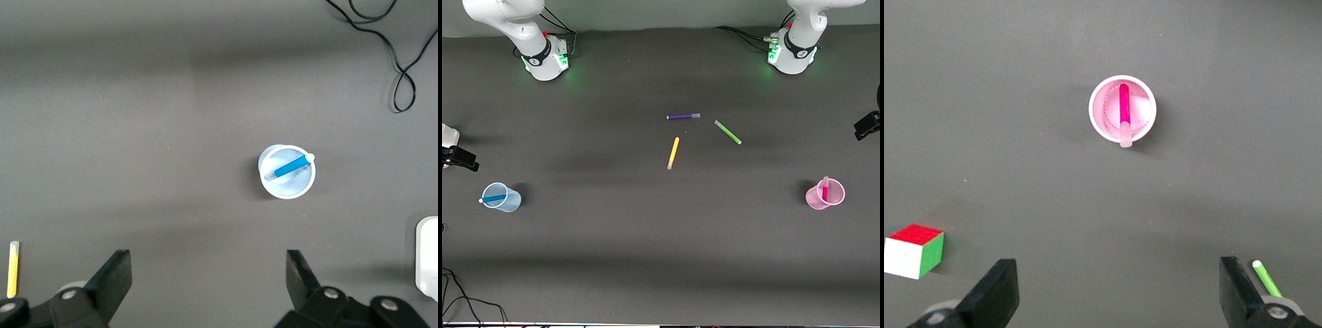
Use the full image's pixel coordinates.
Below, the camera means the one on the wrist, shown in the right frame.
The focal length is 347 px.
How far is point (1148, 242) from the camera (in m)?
0.586
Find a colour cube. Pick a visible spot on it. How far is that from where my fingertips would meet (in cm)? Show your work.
Where the fingertips would meet: at (1120, 280), depth: about 16.4 cm
Colour cube: at (912, 250), depth: about 54.6 cm
Forward = object depth - fingertip depth = 54.6 - 16.4 = 38.2 cm
Right of the fingertips: about -35.4 cm
Down from the fingertips: about 9.7 cm
Straight-line distance = sqrt(forward^2 + right^2 + down^2) = sqrt(38.2^2 + (-35.4)^2 + 9.7^2) = 53.0 cm
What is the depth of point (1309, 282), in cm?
58.4
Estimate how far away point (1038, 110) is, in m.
0.560
